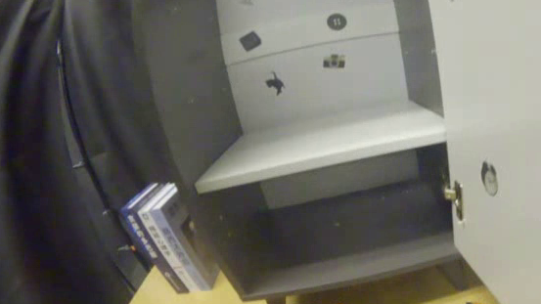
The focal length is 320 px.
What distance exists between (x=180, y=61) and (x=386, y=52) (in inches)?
16.21

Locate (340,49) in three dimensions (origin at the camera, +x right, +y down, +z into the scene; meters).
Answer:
(0.129, -0.247, 0.632)

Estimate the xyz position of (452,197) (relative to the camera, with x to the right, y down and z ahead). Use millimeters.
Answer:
(227, 66, 352)

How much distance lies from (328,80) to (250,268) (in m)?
0.442

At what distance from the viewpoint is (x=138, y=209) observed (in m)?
0.639

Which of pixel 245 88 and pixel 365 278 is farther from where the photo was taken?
pixel 245 88

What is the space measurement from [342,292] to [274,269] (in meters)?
0.137

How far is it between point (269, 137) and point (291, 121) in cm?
11.2

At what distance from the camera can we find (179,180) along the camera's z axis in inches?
16.40

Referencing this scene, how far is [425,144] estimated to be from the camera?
380 millimetres

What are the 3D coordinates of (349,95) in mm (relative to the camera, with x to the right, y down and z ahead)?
(160, -138, 656)

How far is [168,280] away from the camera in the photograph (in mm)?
674

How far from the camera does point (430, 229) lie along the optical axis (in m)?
0.456

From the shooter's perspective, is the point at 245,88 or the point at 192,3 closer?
the point at 192,3

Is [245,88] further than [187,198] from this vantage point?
Yes

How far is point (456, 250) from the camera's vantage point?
0.381 metres

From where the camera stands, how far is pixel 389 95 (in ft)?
2.098

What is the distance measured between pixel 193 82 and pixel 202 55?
0.273 feet

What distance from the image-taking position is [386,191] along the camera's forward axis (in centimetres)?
62.6

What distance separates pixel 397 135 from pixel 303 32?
0.365 metres

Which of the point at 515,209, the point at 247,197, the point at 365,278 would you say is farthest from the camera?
the point at 247,197

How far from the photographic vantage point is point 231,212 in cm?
52.3

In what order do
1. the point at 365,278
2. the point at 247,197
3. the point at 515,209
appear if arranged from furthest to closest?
the point at 247,197
the point at 365,278
the point at 515,209
